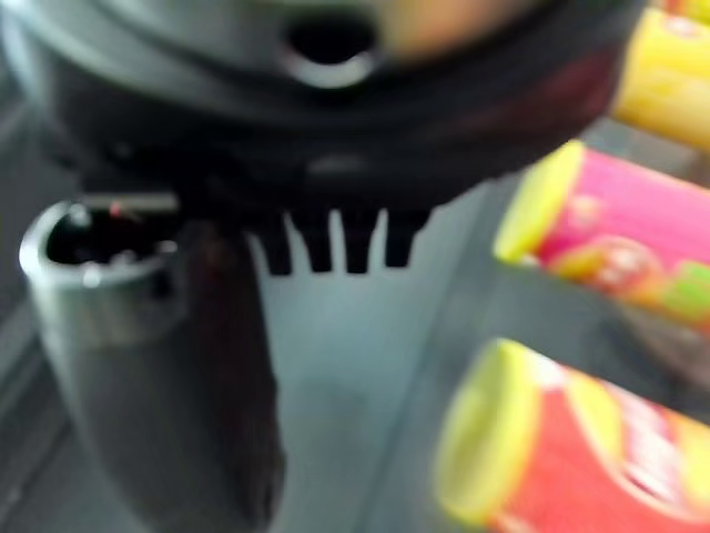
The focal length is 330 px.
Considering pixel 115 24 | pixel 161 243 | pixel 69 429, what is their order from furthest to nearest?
pixel 69 429, pixel 161 243, pixel 115 24

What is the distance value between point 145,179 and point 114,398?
0.133ft

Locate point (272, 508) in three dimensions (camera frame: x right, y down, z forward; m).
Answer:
(-0.024, 0.067, 0.098)

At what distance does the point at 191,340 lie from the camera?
6.2cm

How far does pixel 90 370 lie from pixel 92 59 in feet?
0.162

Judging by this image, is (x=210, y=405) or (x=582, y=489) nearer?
(x=210, y=405)

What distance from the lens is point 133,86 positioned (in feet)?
0.145

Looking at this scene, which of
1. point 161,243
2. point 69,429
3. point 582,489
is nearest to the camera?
point 161,243

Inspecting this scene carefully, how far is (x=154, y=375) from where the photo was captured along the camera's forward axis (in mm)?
61

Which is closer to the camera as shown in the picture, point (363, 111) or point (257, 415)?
point (363, 111)

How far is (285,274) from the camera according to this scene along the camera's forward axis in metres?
0.118

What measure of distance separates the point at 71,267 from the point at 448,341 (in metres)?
0.262

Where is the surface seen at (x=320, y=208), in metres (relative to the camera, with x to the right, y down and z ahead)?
(-0.007, -0.014, 0.066)

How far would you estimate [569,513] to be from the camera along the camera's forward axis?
0.321 ft

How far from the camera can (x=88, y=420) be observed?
66mm

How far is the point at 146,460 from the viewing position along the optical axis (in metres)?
0.068

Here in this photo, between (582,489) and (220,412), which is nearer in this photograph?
(220,412)

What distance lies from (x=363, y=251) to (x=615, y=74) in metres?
0.081

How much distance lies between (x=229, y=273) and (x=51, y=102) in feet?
0.119

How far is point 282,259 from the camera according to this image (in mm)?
107

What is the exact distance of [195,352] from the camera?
63 millimetres

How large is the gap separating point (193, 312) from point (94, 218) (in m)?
0.025

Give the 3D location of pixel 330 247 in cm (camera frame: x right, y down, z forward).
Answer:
(-0.8, -1.1, 11.5)
